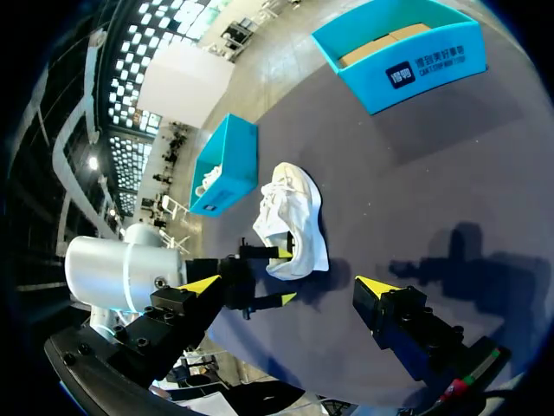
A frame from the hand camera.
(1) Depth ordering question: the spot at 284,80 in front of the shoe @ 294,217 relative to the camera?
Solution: no
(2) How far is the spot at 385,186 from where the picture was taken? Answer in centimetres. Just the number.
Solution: 30
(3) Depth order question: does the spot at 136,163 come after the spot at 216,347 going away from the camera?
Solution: yes
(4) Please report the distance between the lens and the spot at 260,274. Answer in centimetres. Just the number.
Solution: 52
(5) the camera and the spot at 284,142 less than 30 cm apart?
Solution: no
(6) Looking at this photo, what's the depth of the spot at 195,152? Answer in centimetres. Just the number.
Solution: 510
